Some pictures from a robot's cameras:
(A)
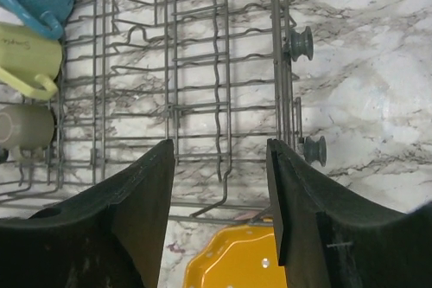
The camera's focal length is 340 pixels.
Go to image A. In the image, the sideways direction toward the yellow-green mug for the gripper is left.
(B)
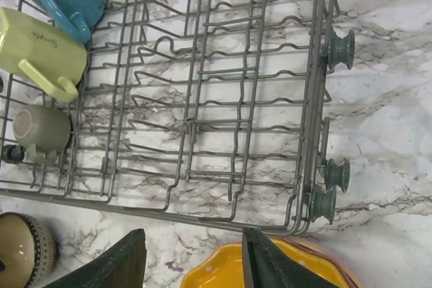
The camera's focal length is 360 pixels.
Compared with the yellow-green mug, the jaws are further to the right in the image.
